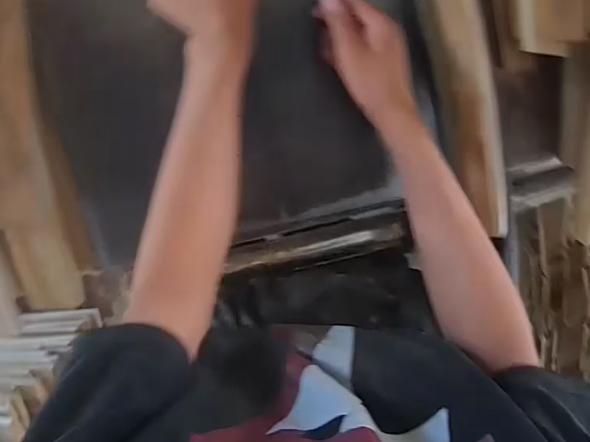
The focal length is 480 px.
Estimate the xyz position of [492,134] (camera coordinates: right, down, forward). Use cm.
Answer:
(20.7, -8.2, 46.4)

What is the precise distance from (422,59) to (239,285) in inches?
12.72

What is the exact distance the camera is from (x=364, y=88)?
1.394 ft

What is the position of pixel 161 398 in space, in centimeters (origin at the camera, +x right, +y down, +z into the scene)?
(-8.1, 11.7, 29.0)

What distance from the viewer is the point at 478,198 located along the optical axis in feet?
1.583

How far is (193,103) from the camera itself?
1.356ft

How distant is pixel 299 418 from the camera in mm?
325

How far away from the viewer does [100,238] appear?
0.531m

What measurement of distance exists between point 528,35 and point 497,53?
5.0 centimetres

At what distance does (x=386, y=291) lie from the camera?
524mm

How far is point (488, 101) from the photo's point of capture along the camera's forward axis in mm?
449

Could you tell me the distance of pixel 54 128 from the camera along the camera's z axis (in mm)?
471

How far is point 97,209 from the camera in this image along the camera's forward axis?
1.693ft

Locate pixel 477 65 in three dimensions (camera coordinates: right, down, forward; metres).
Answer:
(0.186, -0.146, 0.436)
